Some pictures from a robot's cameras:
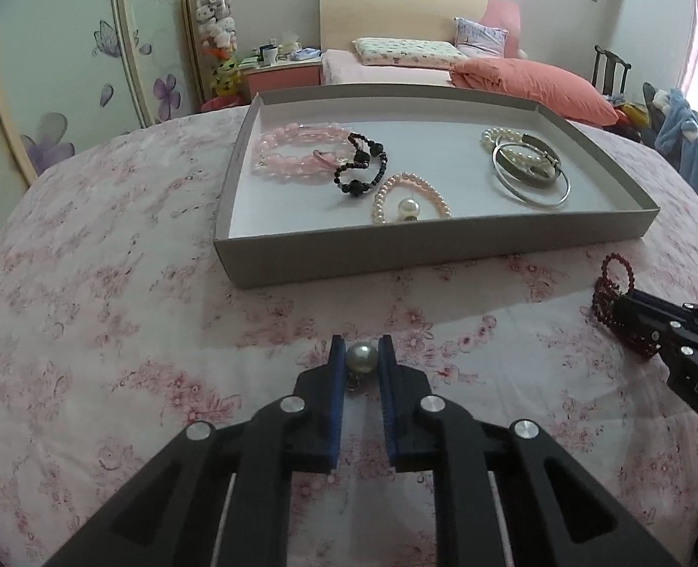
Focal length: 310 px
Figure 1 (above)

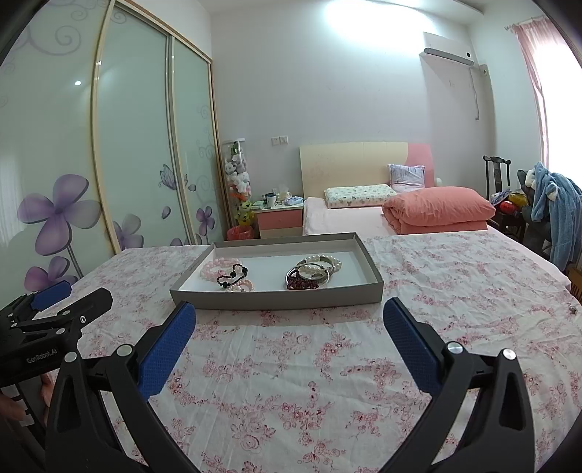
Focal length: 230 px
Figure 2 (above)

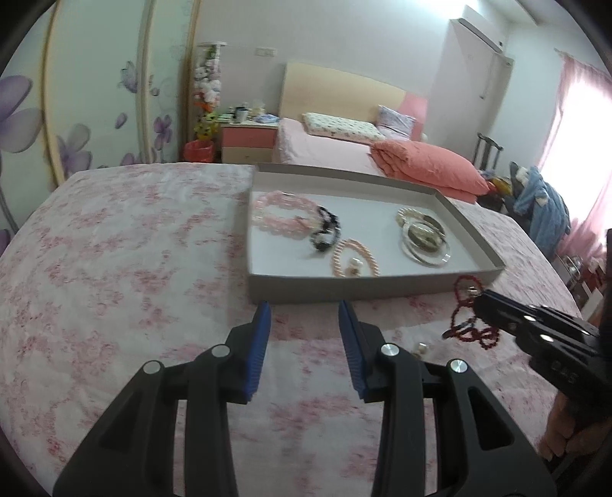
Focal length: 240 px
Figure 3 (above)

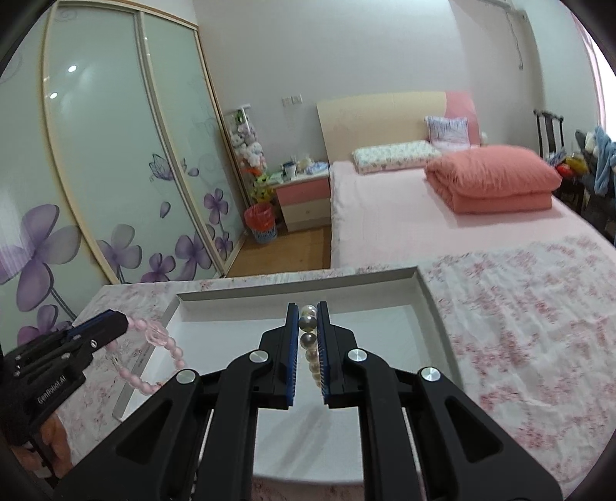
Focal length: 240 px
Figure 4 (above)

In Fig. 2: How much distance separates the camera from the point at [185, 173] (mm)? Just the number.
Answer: 1639
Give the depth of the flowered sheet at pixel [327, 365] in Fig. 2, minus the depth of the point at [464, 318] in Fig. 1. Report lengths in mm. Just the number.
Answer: 72
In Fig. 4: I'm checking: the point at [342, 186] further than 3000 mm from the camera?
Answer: No.
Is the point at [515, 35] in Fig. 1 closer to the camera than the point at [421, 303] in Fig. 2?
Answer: No.
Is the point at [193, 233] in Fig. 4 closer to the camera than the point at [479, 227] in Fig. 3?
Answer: No.
